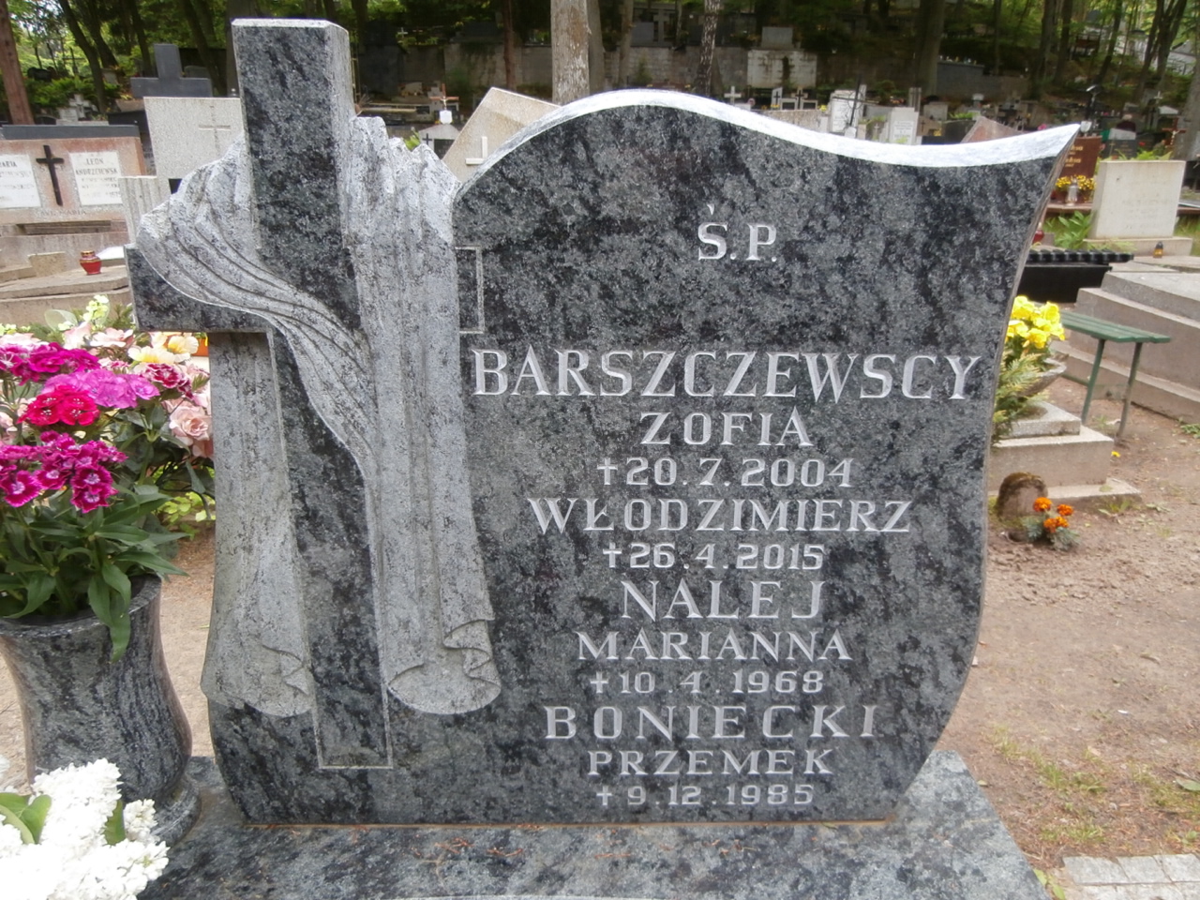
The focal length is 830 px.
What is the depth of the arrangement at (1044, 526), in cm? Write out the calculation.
Opposite edges: (1015, 523), (1076, 546)
Actual span ≈ 20.5 cm
Apparent span = √((1076 - 1015)² + (546 - 523)²) = 65 px
Distance from the camera = focal length × actual span / apparent span = 830 × 20.5 / 65 = 261.8 cm
